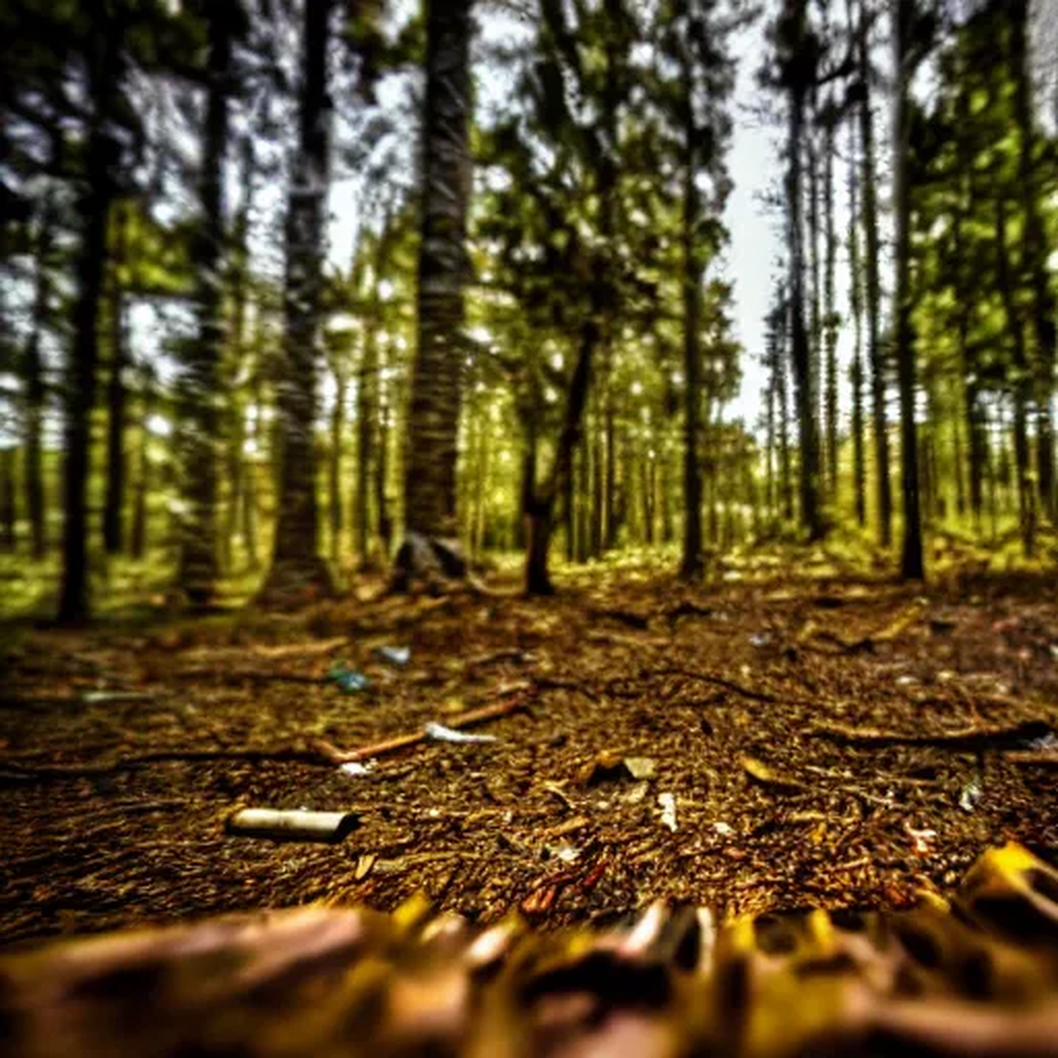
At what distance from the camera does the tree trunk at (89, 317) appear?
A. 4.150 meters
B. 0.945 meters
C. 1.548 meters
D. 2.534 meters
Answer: A
